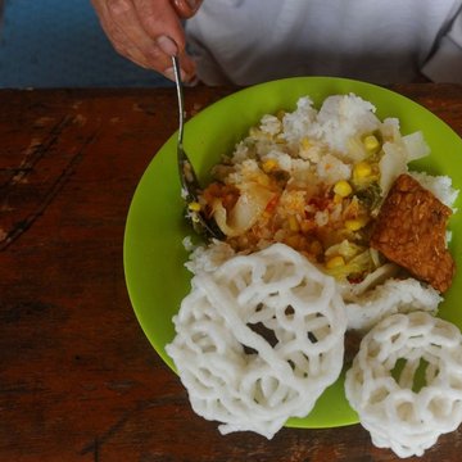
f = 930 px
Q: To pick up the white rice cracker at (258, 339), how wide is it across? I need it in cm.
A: roughly 9.5cm
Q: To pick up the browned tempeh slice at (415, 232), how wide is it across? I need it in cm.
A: roughly 4.9cm
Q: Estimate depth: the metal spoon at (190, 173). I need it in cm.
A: roughly 58.1cm
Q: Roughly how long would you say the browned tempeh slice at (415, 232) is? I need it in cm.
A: roughly 7.0cm
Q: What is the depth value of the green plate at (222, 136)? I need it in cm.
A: roughly 60.3cm
